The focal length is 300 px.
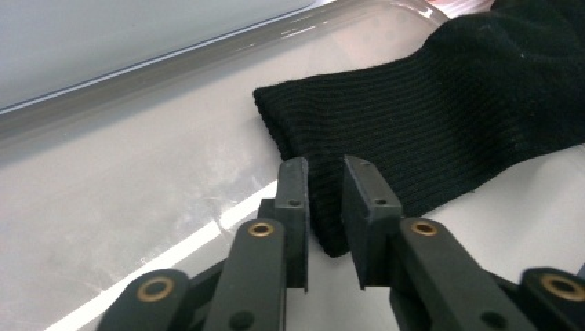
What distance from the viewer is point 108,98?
0.124 m

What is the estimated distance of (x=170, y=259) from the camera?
10.0cm

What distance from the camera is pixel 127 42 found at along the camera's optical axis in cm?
11.9

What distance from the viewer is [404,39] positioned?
175 millimetres

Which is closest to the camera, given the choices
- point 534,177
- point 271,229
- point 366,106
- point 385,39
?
point 271,229

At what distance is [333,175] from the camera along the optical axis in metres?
0.099

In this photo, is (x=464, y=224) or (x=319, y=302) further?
(x=464, y=224)

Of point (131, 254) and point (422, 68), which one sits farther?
point (422, 68)

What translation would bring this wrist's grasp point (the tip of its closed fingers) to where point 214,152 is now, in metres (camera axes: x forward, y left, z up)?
(0.009, 0.042, 0.012)

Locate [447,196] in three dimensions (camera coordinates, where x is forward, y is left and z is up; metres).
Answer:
(0.106, -0.056, -0.011)

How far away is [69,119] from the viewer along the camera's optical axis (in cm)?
11.8

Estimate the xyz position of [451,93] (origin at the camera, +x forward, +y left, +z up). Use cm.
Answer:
(12.8, -6.9, 3.1)

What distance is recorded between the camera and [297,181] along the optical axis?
0.082 meters

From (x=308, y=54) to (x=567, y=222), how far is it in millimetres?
143

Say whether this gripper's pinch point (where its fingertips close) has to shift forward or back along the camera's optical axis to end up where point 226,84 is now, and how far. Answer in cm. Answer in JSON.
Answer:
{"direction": "forward", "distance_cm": 2.6}

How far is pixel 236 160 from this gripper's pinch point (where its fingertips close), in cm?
3.5

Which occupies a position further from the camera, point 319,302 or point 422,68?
point 422,68

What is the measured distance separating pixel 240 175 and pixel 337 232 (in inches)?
1.81

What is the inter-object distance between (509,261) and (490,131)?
53mm

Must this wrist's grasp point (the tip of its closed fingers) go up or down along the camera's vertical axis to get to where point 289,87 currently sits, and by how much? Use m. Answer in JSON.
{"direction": "up", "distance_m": 0.036}

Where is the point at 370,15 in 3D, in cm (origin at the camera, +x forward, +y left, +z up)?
(18.0, -4.8, 9.0)

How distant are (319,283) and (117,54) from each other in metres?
0.120

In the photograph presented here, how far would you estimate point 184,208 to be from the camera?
4.30 inches

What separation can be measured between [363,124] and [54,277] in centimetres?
11.6

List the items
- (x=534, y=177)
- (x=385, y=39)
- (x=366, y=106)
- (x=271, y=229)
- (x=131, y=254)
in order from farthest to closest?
(x=385, y=39) → (x=534, y=177) → (x=366, y=106) → (x=131, y=254) → (x=271, y=229)

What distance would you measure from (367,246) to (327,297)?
4.2cm

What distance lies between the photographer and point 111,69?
12.5 cm
